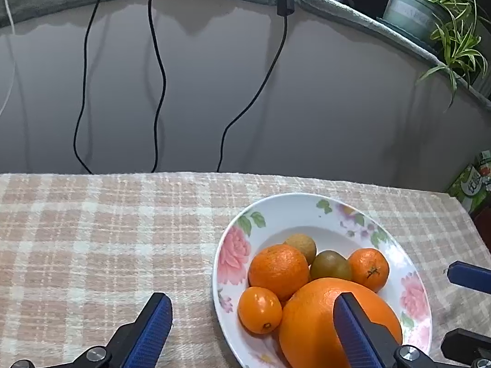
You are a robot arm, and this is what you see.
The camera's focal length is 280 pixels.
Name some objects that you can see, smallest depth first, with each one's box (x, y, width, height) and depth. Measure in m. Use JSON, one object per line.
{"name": "large orange fruit", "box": [248, 244, 62, 58], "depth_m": 0.168}
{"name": "dark round fruit", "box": [310, 250, 42, 30], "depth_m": 0.198}
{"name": "brown round fruit", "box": [284, 234, 33, 32], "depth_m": 0.203}
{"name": "green potted plant", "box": [418, 2, 70, 106], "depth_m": 0.282}

